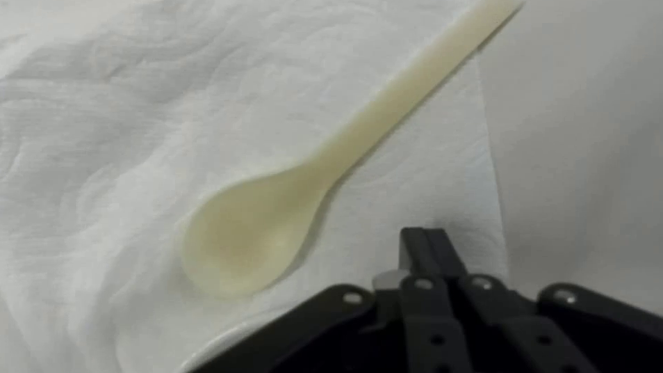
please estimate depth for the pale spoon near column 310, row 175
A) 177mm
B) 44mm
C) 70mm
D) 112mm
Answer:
A
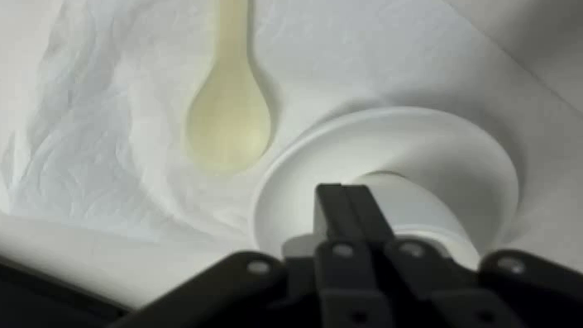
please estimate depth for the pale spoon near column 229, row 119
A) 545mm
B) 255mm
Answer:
B
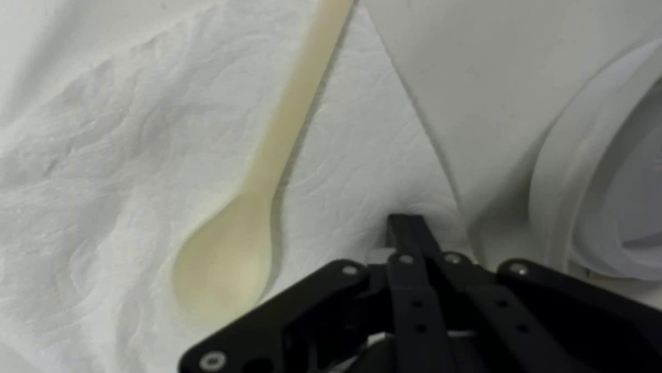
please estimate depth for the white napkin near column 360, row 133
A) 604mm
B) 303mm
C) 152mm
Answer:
C
